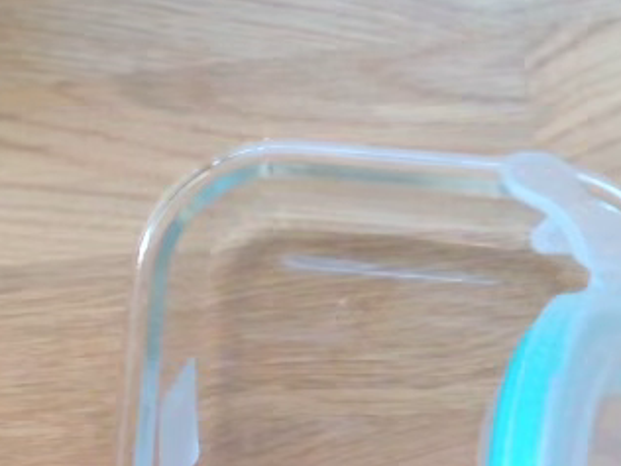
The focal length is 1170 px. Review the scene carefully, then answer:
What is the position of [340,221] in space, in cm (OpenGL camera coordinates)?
(0.8, 0.3, -32.4)

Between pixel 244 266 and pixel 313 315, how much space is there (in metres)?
0.02

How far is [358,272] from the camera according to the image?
12.73 inches

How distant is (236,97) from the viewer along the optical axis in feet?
1.07

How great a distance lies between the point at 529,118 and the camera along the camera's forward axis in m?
0.32

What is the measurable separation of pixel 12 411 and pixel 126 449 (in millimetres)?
33

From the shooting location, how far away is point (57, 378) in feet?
1.06

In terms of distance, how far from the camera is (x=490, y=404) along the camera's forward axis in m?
0.32

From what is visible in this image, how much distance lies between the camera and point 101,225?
1.065ft

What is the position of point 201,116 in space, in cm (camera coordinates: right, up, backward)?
(-3.0, 3.2, -32.5)

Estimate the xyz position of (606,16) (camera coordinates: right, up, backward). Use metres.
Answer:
(0.079, 0.058, -0.325)

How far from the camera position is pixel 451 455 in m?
0.32

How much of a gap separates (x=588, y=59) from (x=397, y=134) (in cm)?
5.5

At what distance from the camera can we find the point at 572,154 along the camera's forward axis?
32.4 cm

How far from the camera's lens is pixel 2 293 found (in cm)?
32.4

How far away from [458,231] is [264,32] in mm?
77

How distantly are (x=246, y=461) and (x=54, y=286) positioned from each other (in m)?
0.07
